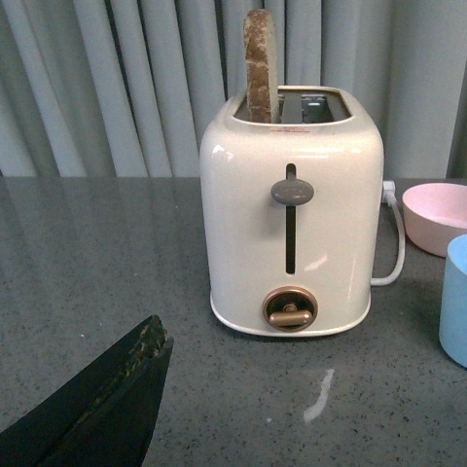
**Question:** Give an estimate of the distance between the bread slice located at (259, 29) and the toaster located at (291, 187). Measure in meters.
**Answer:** Around 0.142 m.

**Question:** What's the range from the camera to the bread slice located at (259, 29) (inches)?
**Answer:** Estimated at 11.1 in.

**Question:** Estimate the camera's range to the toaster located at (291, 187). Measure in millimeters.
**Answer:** Close to 218 mm.

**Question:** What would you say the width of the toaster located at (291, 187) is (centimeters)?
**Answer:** I'd say 11.9 cm.

